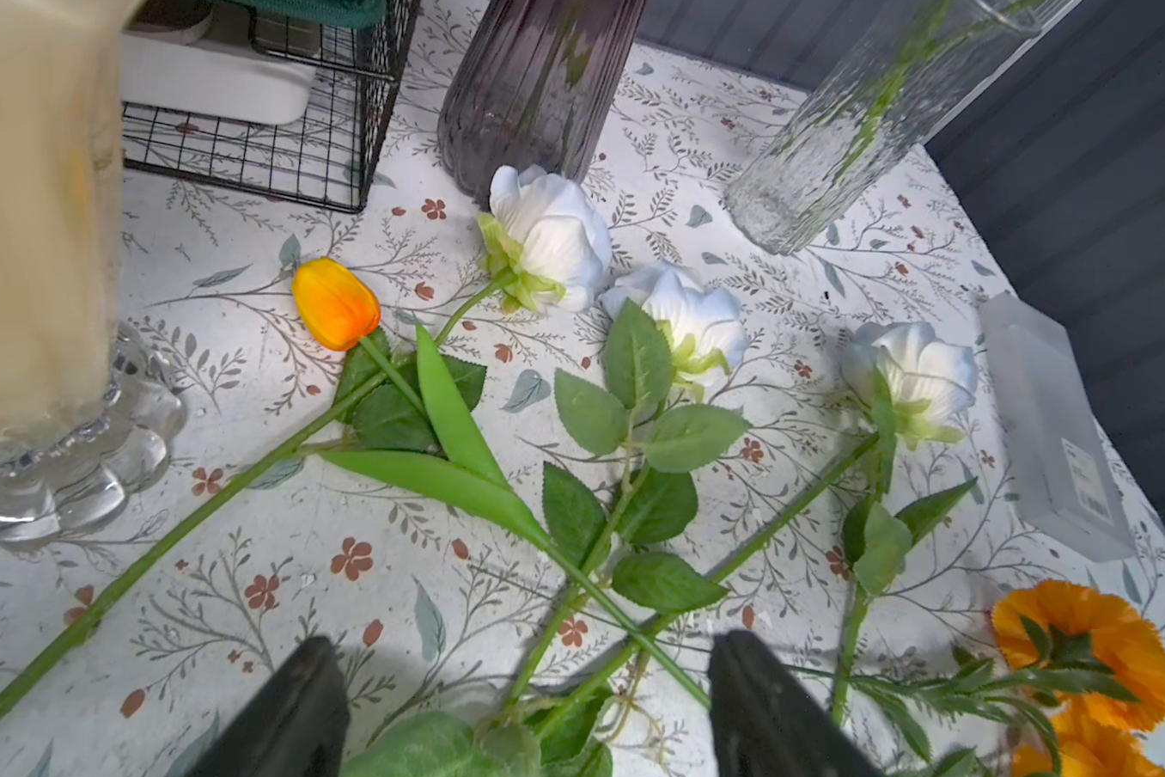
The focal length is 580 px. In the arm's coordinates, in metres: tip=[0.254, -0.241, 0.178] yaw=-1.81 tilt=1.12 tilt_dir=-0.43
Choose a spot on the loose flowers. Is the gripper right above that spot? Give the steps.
Loose flowers: pixel (669, 319)
Where the gripper would land: (369, 722)
Offset right in the picture ~ 0.135 m
Offset up in the picture ~ 0.181 m
Picture right, in the arm's axes = (cos(yaw), sin(yaw)) = (cos(-1.81), sin(-1.81)) = (-0.237, -0.972)
Picture up, in the arm's axes = (-sin(yaw), cos(yaw)) = (0.972, -0.237)
Move = offset right * picture right + offset up * picture up = 0.135 * (-0.237, -0.972) + 0.181 * (0.972, -0.237) = (0.144, -0.174) m
Goal = tip + move = (0.254, -0.241) + (0.144, -0.174) = (0.398, -0.415) m
Length of the move = sqrt(0.144**2 + (-0.174)**2) = 0.226 m
Lined up (within 0.02 m)? 0.226 >= 0.02, so no
